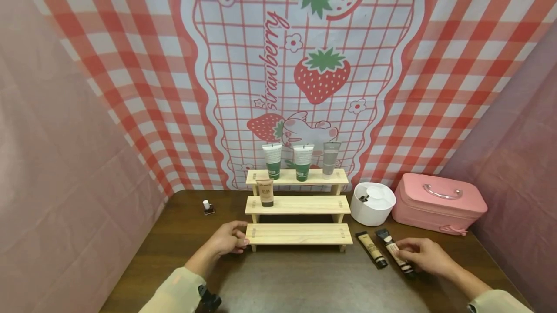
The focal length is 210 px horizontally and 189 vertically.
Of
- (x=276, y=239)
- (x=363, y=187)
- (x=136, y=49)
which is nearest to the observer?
(x=136, y=49)

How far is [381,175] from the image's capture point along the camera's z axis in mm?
730

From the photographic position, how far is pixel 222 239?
1.642 ft

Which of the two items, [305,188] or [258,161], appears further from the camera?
[305,188]

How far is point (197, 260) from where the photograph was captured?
451 mm

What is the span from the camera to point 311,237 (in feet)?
1.912

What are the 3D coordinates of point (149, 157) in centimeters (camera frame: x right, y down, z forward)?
(-38.4, 0.3, 62.5)

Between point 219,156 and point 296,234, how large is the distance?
34.9 cm

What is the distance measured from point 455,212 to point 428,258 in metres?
0.208

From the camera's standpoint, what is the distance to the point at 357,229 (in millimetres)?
652

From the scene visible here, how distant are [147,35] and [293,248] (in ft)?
2.182

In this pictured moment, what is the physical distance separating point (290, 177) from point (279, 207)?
10.2 centimetres

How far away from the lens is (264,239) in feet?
1.905

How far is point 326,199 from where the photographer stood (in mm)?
620

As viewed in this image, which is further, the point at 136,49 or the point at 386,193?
the point at 386,193

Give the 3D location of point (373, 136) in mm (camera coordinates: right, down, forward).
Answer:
(281, -63, 616)

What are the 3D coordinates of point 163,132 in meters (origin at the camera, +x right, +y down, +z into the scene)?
(-0.335, -0.077, 0.613)

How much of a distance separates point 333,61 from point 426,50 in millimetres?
211

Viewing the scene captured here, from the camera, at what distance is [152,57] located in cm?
44.7

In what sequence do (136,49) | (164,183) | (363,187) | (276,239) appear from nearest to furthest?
(136,49) → (276,239) → (363,187) → (164,183)

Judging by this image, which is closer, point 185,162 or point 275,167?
point 275,167

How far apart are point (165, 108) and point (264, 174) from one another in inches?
13.26

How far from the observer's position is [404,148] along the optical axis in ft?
2.138
